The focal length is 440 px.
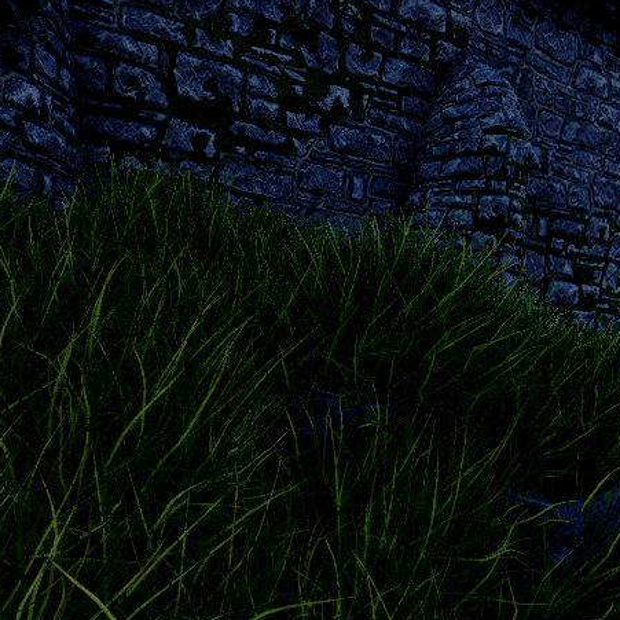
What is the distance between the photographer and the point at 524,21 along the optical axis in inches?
364

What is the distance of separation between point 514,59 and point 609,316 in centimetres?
679

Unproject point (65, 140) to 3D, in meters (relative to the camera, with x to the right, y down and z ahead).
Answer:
(-3.37, -2.34, 5.97)

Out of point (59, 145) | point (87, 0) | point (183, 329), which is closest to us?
point (183, 329)

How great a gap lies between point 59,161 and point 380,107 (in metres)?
5.57

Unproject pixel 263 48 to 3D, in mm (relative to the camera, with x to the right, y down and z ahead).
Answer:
(-786, -4420, 7252)

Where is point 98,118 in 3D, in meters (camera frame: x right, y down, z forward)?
(-3.16, -2.87, 6.46)

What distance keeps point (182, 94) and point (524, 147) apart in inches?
237

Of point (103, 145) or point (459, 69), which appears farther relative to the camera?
point (459, 69)

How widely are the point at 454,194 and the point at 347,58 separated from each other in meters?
3.15

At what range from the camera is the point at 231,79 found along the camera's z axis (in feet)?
23.4

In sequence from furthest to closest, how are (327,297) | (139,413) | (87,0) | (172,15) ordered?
(172,15), (87,0), (327,297), (139,413)

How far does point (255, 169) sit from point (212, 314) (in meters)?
5.37

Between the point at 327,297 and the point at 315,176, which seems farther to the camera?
the point at 315,176

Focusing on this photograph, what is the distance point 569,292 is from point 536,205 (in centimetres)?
237

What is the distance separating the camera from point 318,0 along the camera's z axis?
751 centimetres

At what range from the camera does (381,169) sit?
8.36 m

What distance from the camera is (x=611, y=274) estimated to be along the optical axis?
11193 mm

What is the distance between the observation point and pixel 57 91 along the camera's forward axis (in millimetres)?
5655

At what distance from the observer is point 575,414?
3.30 metres

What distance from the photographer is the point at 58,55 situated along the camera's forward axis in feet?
18.6

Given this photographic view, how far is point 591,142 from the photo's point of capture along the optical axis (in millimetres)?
10423

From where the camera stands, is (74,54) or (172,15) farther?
(172,15)
